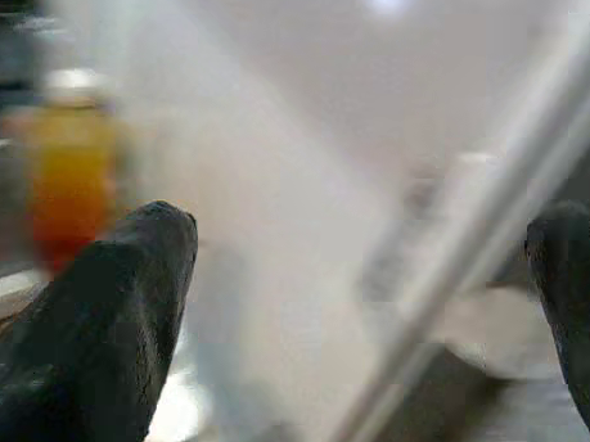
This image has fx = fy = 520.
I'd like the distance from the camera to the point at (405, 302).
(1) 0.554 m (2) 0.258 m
2
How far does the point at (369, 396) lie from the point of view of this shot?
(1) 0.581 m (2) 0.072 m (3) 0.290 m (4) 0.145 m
3
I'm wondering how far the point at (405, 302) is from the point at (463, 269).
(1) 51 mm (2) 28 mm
1
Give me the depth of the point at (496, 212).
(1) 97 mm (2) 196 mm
2
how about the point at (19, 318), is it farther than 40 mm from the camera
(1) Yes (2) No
1
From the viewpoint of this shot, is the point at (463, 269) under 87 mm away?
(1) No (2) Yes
1
